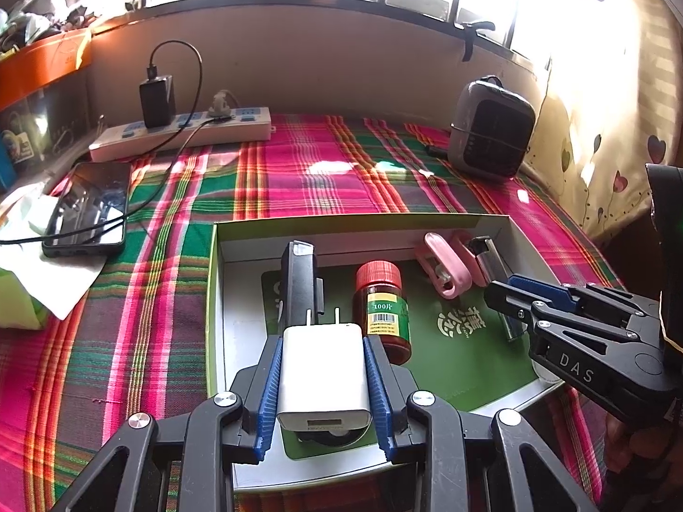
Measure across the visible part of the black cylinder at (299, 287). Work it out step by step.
Real size ~ 2.1 cm
Edge pixels: (279, 287), (319, 288)
Size in the image = sqrt((319 - 279)**2 + (288 - 287)**2) = 40 px
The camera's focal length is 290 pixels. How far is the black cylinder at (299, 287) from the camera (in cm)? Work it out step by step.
Depth = focal length * real size / size in the image = 290 * 2.1 / 40 = 15.2 cm
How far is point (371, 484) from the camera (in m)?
0.11
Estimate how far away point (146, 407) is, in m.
0.12
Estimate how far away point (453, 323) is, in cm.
17.8
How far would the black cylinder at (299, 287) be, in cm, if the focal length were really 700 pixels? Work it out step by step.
Depth = focal length * real size / size in the image = 700 * 2.1 / 40 = 36.8 cm
